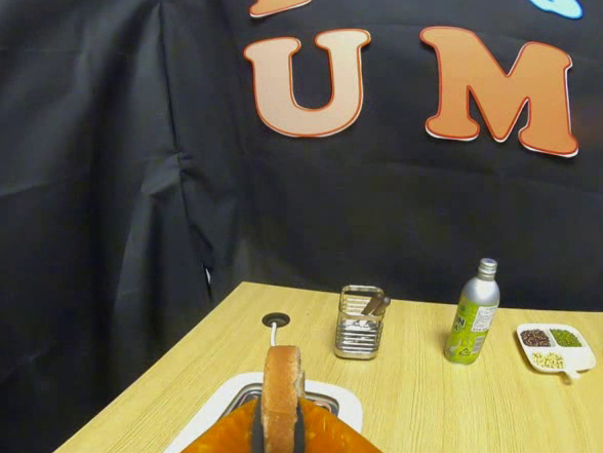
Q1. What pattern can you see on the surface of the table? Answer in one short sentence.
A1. The table has a light wood-grain pattern.

Q2. Report the depth value at the spot at pixel column 438, row 285. A rough figure will do.
A2. 0.77m

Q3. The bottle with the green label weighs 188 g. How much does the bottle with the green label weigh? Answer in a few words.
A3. 188 g

Q4. Give the depth of the spot at pixel column 36, row 372 relative to the camera. A rough figure will do.
A4. 0.49m

Q5. Which of these is closer to the viewer: the white toaster at column 218, row 398 or the spot at pixel column 487, row 246?
A5. the white toaster at column 218, row 398

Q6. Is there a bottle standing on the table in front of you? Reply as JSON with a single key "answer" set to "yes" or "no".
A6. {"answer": "yes"}

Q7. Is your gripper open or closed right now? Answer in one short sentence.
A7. The gripper is closed on a piece of bread.

Q8. How far from the camera would you say the desk at column 434, row 405 is? A rough figure will do.
A8. 0.39m

